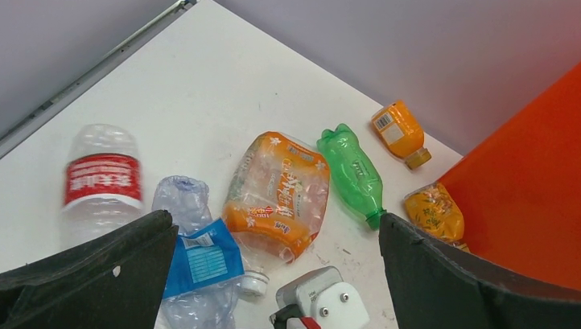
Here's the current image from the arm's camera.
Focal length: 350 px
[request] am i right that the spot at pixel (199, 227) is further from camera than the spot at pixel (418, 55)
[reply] No.
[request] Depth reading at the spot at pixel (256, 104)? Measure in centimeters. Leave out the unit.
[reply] 55
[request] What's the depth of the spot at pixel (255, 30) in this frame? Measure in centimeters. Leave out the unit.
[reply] 66
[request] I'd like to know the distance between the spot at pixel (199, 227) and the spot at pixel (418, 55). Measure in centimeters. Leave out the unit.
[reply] 49
